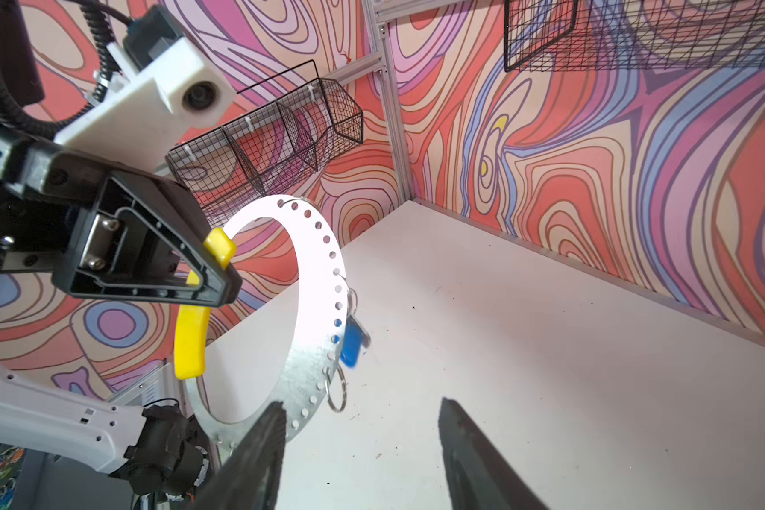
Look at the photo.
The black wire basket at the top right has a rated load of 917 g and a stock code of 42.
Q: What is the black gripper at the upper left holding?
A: It is holding a pale ring with holes along it by the ring's yellow section.
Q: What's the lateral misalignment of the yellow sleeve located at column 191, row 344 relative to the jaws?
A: 0.091 m left
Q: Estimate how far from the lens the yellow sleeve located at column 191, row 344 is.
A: 0.159 m
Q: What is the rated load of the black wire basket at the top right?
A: 917 g
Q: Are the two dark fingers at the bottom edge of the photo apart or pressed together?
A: Apart
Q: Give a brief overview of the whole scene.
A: A robot workspace has a plain white surface surrounded by walls with a colorful swirling pattern, and black wire baskets hang along them. Robot arm parts come in from the left, and two dark gripper fingers show at the bottom edge.
